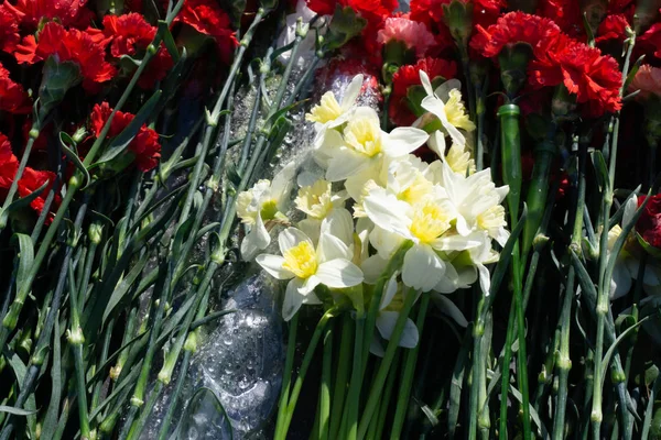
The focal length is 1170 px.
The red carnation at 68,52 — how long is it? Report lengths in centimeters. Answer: 6.8
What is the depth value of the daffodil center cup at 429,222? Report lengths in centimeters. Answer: 76.1
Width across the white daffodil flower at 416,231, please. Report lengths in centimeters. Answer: 6.9
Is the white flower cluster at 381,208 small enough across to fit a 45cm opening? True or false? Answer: true
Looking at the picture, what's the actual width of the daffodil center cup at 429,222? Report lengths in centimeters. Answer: 2.5
